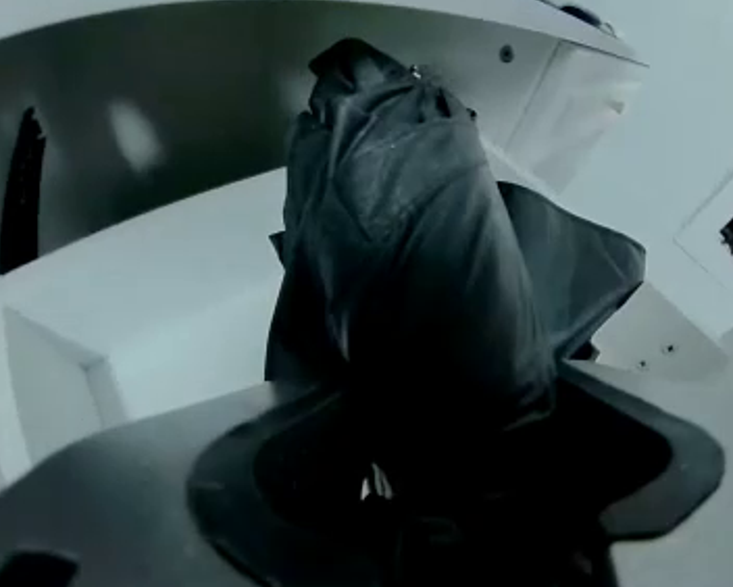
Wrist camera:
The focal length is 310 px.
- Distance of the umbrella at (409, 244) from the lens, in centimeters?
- Approx. 9.1 cm.
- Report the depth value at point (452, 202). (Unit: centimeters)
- Approx. 8.9 cm.
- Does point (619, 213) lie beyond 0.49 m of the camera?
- Yes.
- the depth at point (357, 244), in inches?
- Approx. 3.8 in.
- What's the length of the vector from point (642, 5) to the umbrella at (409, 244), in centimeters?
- Approx. 103.2 cm.
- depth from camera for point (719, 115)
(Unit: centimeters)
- Approx. 42.3 cm.
